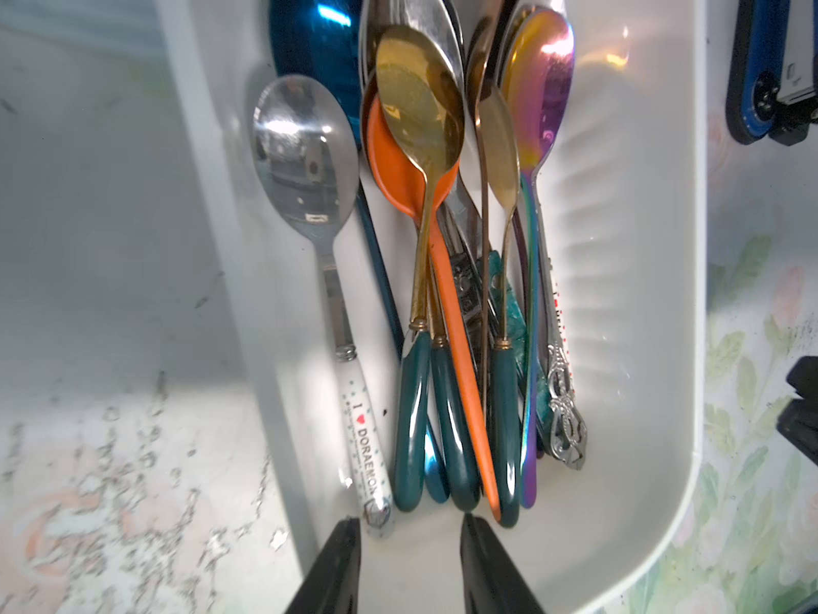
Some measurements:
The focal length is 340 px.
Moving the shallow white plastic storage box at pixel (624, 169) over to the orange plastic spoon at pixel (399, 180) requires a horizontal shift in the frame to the left.
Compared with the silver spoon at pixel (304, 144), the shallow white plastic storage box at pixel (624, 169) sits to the right in the photo.
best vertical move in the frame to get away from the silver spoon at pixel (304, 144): down
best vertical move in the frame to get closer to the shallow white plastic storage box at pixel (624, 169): up
